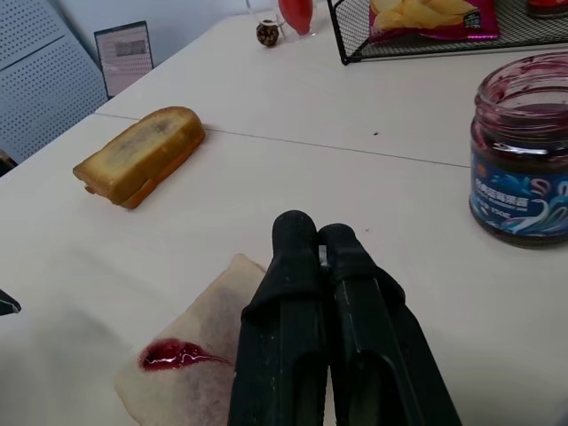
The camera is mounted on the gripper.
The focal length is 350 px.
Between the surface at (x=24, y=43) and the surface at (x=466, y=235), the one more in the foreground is the surface at (x=466, y=235).
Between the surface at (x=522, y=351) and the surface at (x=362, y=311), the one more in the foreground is the surface at (x=362, y=311).
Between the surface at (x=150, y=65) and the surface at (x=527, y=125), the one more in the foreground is the surface at (x=527, y=125).
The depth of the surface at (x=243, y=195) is 30.8 cm.
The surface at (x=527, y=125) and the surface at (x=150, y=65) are 101.1 cm apart.
